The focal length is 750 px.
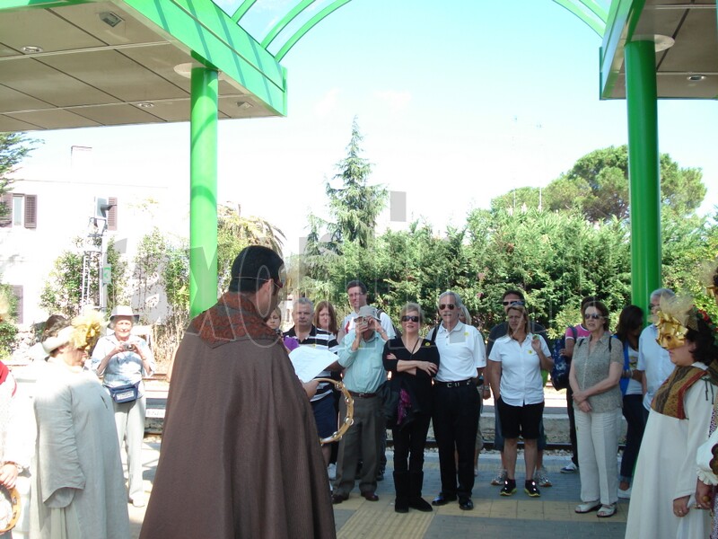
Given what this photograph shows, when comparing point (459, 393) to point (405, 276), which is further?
point (405, 276)

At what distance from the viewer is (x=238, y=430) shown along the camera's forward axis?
3357 millimetres

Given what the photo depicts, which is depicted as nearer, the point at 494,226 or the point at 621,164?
the point at 494,226

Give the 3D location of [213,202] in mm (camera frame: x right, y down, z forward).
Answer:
(-1822, -836, 9391)

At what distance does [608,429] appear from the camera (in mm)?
6863

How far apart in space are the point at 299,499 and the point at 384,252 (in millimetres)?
19934

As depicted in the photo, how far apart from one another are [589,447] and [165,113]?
7.91 meters

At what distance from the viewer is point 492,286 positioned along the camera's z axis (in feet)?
71.9

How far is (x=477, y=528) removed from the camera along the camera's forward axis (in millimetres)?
6570

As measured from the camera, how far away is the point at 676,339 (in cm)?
452

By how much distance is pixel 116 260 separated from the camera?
28609 mm

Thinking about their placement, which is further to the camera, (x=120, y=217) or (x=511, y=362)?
(x=120, y=217)

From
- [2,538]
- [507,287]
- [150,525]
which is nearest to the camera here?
[150,525]

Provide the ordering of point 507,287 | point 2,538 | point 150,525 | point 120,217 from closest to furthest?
point 150,525 < point 2,538 < point 507,287 < point 120,217

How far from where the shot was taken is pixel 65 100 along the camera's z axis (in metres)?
10.8

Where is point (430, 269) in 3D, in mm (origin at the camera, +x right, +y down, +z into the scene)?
(2118, -13, 22312)

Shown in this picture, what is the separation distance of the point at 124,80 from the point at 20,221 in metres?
25.9

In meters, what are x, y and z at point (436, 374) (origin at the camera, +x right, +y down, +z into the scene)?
(0.76, 1.02, 7.36)

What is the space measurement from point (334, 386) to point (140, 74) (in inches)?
190

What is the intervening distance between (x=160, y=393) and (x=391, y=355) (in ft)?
34.9

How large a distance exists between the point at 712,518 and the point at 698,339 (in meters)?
1.02

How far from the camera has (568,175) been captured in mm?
58594

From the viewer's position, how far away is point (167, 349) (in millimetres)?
24750
